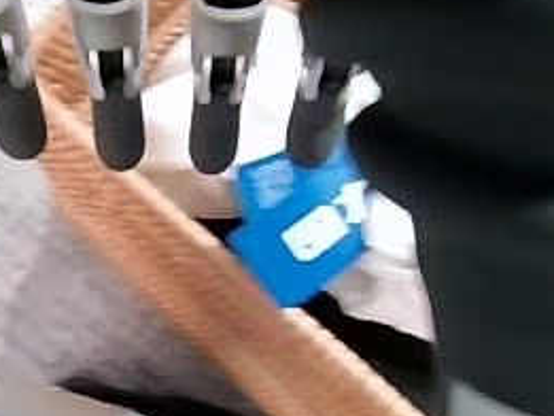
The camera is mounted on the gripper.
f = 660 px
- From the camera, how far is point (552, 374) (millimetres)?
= 87
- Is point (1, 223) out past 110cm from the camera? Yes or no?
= no
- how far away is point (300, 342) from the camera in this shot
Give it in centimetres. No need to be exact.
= 35
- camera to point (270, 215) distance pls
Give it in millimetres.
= 350
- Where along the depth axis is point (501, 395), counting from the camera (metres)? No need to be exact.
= 0.09
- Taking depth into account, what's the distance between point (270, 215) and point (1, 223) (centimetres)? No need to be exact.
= 35
